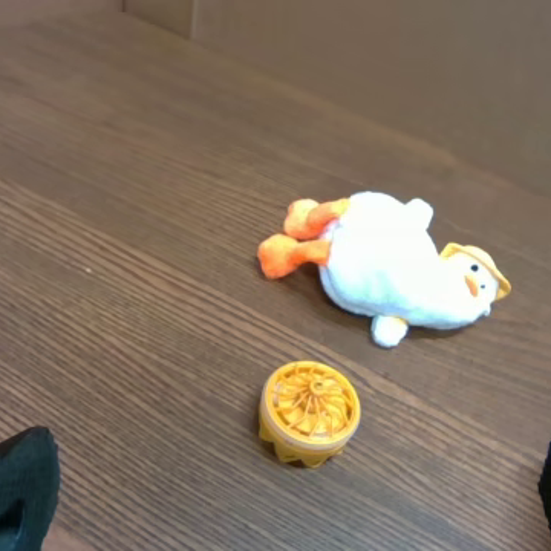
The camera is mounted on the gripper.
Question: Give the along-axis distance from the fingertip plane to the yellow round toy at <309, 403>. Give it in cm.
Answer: Roughly 12.6cm

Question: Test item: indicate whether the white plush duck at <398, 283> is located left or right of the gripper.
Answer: Right

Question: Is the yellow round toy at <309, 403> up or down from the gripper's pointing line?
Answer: Down

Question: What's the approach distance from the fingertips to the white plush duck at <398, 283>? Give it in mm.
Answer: Roughly 206mm

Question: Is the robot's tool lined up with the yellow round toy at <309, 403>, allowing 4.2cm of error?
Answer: No

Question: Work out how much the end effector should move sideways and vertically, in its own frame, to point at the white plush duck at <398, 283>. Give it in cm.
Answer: Right 6.0cm, down 6.8cm

